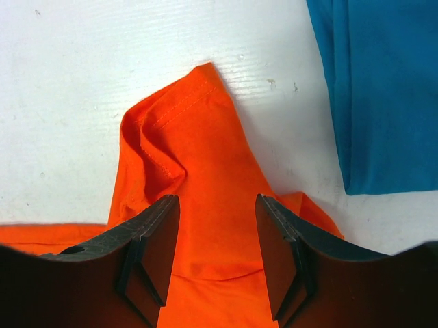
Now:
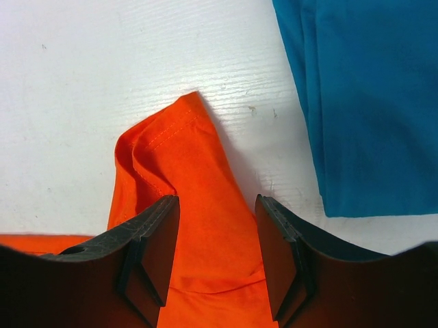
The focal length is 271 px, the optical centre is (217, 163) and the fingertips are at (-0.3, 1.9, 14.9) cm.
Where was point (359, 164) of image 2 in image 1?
[389, 136]
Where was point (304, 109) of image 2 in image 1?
[328, 79]
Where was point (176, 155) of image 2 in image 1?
[189, 132]
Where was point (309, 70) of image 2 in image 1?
[338, 37]
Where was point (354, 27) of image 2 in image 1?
out of view
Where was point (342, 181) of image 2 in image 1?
[370, 155]
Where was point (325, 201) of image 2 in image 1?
[348, 178]
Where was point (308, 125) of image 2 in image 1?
[334, 97]
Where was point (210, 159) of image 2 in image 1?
[225, 135]
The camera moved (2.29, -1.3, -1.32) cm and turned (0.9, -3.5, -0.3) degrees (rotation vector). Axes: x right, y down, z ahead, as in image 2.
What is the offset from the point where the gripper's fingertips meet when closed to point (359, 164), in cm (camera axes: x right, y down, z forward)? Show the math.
Match in image 1: (389, 136)
Lens distortion: small
Without the rotation = (389, 136) rotated by (-0.9, 3.5, 0.3) degrees = (413, 140)
Parallax in x = 413 - 359 = 54 px
Pixels from centre = 413 - 217 = 196 px
Depth = (focal length · move right - pixels from centre · move ahead) / parallax = (271 · 2.29 - 196 · (-1.32)) / 54 = (620.59 - (-258.72)) / 54 = 879.31 / 54 = 16.3 cm
Right of the camera = (x - centre x) · depth / focal length = (359 - 217) · 16.3 / 271 = 8.5 cm
Down from the camera = (y - centre y) · depth / focal length = (164 - 163) · 16.3 / 271 = 0.1 cm
From the fingertips = (right, down, depth) - fingertips = (8.5, 0.1, 16.3) - (-0.3, 1.9, 14.9) = (8.8, -1.8, 1.4) cm
Would closing now pinch that exact spot? no
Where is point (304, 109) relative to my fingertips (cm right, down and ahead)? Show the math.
Match in image 1: (328, 79)
Lens distortion: small
Without the rotation = (328, 79) rotated by (-0.9, 3.5, 0.3) degrees = (348, 82)
Parallax in x = 348 - 304 = 44 px
Pixels from centre = 348 - 217 = 131 px
Depth = (focal length · move right - pixels from centre · move ahead) / parallax = (271 · 2.29 - 131 · (-1.32)) / 44 = (620.59 - (-172.92)) / 44 = 793.51 / 44 = 18.0 cm
Right of the camera = (x - centre x) · depth / focal length = (304 - 217) · 18.0 / 271 = 5.8 cm
Down from the camera = (y - centre y) · depth / focal length = (109 - 163) · 18.0 / 271 = -3.6 cm
From the fingertips = (right, down, depth) - fingertips = (5.8, -3.6, 18.0) - (-0.3, 1.9, 14.9) = (6.1, -5.5, 3.1) cm
Would closing now pinch that exact spot? no
